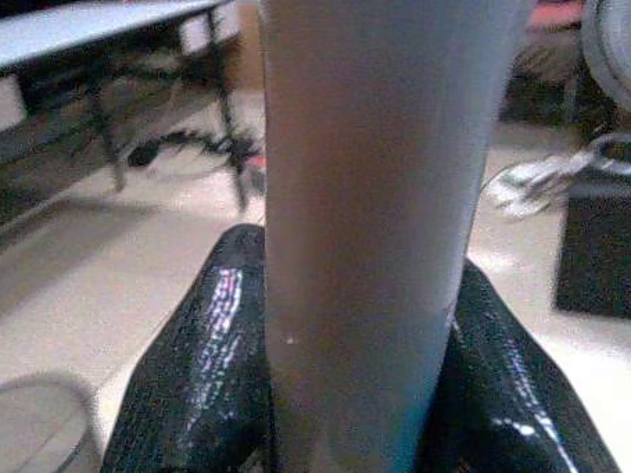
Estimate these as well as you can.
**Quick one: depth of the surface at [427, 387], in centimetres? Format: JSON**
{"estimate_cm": 6.2}

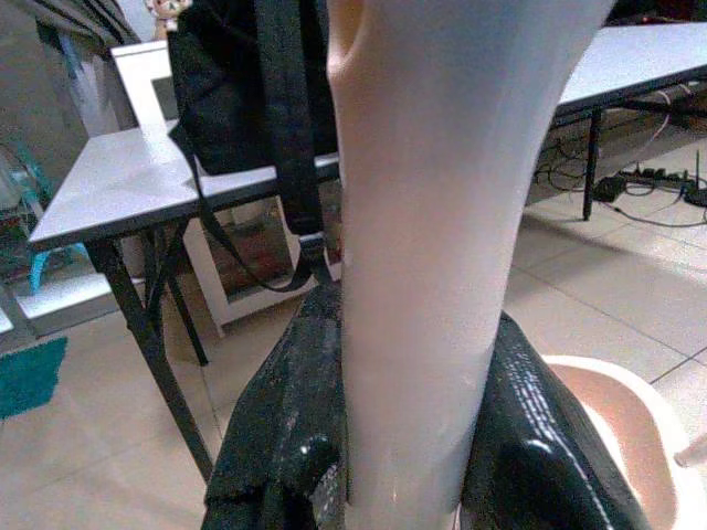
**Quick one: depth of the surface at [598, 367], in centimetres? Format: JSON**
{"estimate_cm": 54.2}

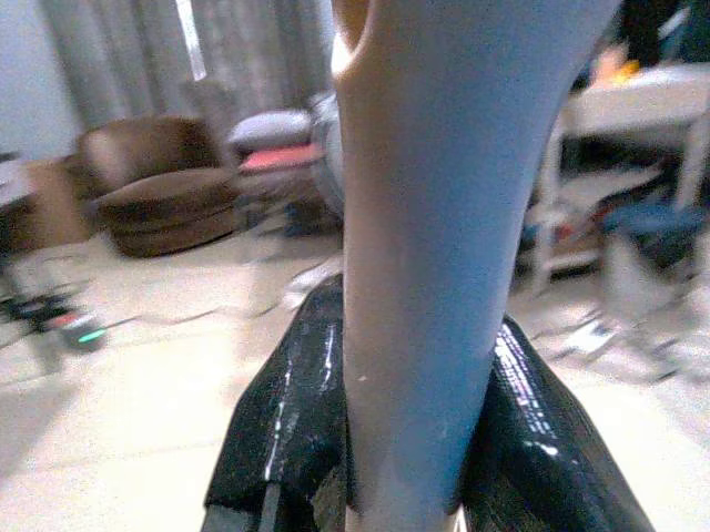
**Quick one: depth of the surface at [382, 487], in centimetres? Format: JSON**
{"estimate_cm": 6.5}

